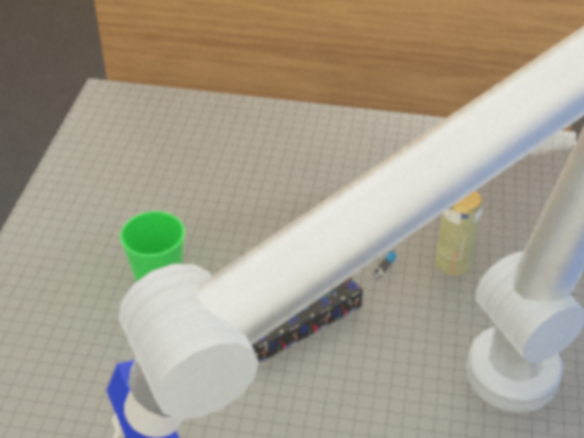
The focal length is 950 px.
the surface at (525, 350) vs the can near (458, 235) nearer camera	the surface at (525, 350)
point-to-point distance the cup near (152, 240)–the can near (458, 235)	0.43 m
the surface at (549, 386) z distance from camera	1.20 m
the cup near (152, 240) distance from viewpoint	1.36 m
the surface at (146, 258) camera range	1.27 m
the surface at (244, 43) distance from viewpoint	1.74 m
